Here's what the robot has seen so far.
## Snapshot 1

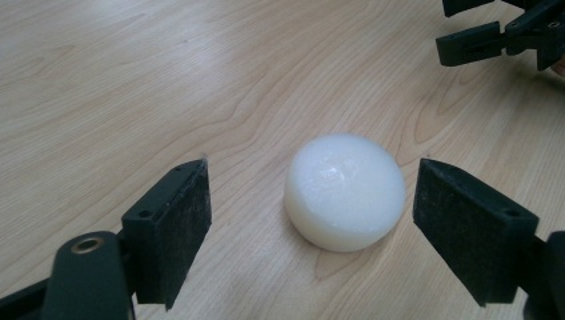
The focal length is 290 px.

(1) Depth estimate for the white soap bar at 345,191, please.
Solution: ~15 centimeters.
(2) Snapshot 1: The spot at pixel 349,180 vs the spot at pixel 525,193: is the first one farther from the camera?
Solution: No.
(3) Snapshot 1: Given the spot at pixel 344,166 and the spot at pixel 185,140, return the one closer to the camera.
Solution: The spot at pixel 344,166.
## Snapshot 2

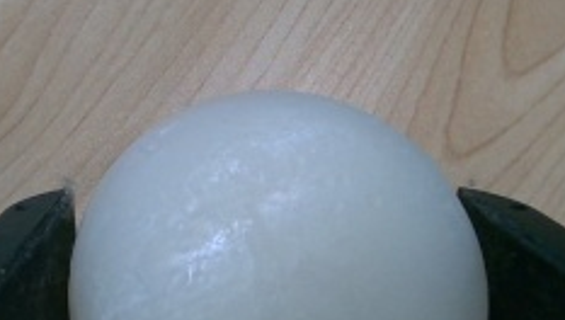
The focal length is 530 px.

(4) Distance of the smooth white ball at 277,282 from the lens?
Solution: ~7 centimeters.
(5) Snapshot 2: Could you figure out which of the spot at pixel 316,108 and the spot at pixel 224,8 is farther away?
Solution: The spot at pixel 224,8.
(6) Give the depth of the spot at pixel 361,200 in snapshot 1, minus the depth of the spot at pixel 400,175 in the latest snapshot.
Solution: 7 centimeters.
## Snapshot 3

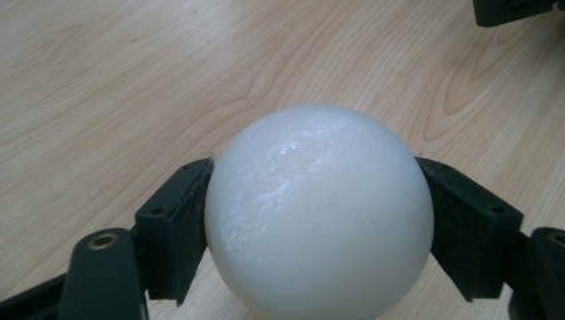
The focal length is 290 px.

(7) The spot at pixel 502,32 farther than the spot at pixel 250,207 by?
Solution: ~16 centimeters.
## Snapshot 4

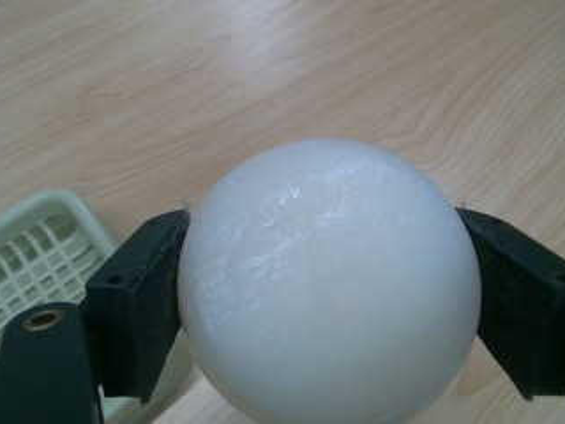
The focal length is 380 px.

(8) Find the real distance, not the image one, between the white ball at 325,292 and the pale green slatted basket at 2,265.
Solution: ~20 centimeters.
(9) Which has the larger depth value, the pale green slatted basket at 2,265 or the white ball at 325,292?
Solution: The pale green slatted basket.
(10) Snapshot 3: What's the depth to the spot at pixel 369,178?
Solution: ~7 centimeters.
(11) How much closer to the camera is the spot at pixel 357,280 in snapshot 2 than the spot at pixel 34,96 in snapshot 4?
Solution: 21 centimeters.
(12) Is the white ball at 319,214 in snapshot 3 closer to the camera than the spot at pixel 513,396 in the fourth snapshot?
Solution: Yes.
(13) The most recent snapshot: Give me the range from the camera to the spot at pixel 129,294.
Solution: ~7 centimeters.
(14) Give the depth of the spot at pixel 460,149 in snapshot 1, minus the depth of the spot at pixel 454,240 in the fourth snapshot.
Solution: 14 centimeters.
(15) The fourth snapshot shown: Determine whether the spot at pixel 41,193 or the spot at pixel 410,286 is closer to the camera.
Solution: The spot at pixel 410,286.
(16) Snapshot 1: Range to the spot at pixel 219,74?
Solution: ~24 centimeters.
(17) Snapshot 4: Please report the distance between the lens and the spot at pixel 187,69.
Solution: ~29 centimeters.
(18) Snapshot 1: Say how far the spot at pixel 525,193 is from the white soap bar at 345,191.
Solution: ~14 centimeters.
